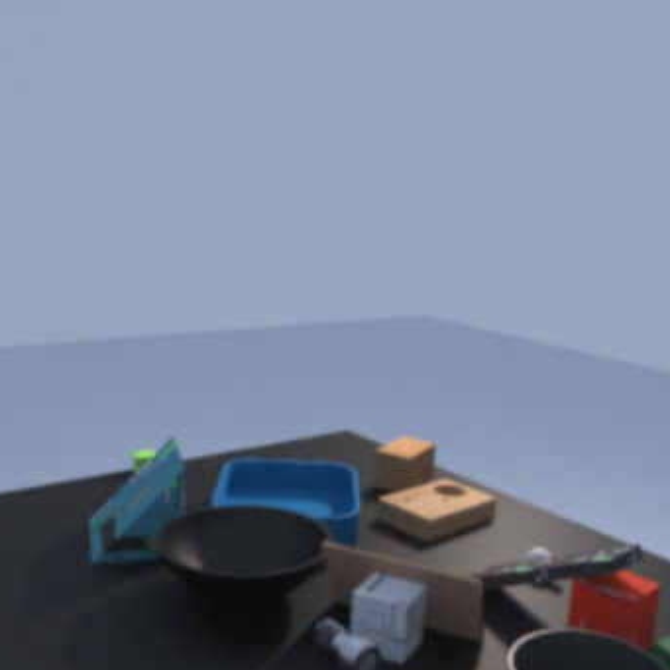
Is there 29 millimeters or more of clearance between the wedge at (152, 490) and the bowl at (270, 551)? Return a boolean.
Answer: false
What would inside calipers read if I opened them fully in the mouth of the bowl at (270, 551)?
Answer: 146 millimeters
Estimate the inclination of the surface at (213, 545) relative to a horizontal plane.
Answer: 45°
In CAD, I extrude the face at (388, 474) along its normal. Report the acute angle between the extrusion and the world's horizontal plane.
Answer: 0°
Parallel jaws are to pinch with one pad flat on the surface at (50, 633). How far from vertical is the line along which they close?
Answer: 0°
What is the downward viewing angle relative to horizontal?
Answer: 11°
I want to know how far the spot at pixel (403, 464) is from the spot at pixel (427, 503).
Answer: 96 millimeters
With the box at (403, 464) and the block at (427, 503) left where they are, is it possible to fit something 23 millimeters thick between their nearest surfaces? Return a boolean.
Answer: true
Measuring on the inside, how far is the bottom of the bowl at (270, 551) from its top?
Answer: 48 millimeters
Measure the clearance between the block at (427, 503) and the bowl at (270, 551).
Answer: 143 millimeters
